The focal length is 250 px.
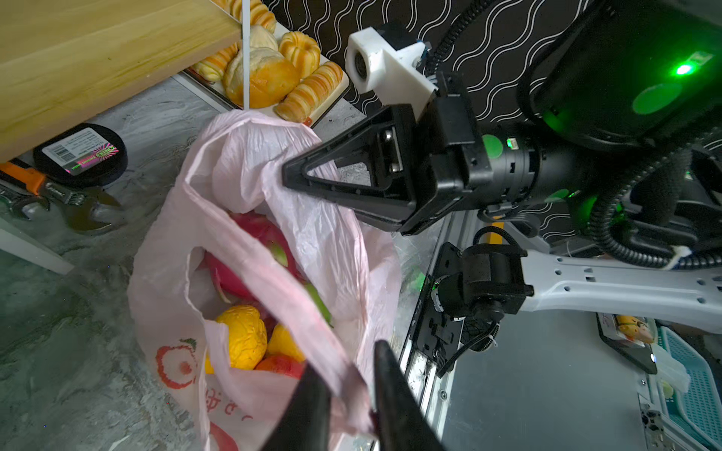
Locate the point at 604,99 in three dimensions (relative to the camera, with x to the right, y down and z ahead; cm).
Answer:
(12.2, -5.1, 12.3)

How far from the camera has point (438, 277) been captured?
44.2 centimetres

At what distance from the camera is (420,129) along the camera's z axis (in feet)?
0.49

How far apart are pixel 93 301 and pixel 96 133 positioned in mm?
198

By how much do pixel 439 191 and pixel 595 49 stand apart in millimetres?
97

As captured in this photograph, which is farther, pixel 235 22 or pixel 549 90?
pixel 235 22

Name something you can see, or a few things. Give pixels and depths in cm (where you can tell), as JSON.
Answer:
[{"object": "pink dragon fruit", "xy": [254, 230]}, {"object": "black tin", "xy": [80, 154], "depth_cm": 30.8}, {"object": "yellow fruit", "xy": [241, 339], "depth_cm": 25.5}, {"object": "wrench", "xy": [58, 191], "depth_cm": 29.3}, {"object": "red apple", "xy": [279, 365]}]

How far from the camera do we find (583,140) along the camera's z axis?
138mm

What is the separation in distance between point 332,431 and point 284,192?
0.12m

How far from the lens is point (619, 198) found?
15.5 cm

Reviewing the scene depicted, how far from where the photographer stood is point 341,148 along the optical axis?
157mm

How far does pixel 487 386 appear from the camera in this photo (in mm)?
397

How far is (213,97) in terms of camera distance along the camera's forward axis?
0.44 meters

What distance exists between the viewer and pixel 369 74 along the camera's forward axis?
18.7 centimetres

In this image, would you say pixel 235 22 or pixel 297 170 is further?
pixel 235 22

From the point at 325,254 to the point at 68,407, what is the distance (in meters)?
0.30

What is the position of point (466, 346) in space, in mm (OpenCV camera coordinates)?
(174, 197, 392)

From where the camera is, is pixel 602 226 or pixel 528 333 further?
pixel 528 333
